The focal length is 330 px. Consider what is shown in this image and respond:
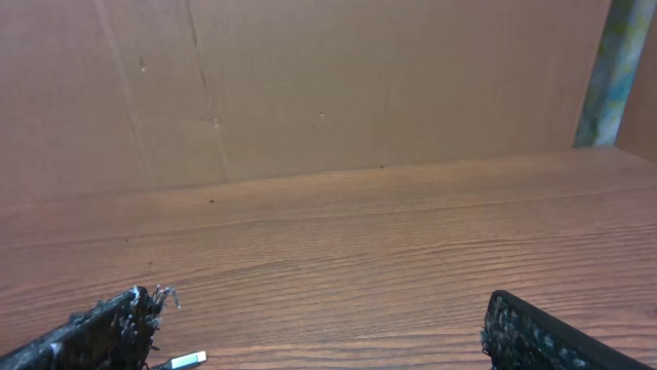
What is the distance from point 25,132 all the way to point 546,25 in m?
0.92

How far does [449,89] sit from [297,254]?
1.293 ft

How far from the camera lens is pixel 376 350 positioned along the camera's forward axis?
0.28m

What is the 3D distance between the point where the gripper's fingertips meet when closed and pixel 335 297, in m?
0.27

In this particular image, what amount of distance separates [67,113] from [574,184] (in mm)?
851

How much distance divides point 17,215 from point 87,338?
742mm

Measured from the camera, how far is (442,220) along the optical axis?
0.45 metres

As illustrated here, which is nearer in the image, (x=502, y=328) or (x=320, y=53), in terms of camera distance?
(x=502, y=328)

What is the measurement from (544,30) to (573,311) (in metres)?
0.47

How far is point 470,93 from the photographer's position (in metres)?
0.59

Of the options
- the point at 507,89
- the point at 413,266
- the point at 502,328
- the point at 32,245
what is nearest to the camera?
the point at 502,328

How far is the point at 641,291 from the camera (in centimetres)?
31.3

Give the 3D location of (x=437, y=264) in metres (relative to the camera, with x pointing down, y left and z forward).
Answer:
(0.092, -0.126, 0.374)

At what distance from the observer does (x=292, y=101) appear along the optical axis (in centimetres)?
58.6

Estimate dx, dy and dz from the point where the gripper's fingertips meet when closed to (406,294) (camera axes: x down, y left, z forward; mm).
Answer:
(78, -82, 244)

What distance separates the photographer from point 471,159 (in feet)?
2.05

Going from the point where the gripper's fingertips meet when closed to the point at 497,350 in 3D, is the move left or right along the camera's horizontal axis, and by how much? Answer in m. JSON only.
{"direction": "right", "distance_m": 0.047}

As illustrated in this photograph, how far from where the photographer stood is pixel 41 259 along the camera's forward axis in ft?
1.52

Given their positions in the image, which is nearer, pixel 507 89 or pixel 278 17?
pixel 278 17

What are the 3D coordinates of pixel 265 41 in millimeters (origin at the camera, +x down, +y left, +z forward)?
(-232, 99, 545)

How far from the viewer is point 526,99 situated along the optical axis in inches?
23.31

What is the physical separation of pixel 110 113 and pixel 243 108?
23.8 cm

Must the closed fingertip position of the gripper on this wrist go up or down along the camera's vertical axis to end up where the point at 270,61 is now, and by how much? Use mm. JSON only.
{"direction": "up", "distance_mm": 240}

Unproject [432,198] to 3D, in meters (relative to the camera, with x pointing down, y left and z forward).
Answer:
(0.024, -0.163, 0.507)

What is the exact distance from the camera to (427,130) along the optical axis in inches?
24.12

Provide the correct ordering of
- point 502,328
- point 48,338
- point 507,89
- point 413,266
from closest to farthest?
point 48,338, point 502,328, point 413,266, point 507,89

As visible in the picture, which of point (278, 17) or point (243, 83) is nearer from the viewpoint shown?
point (278, 17)
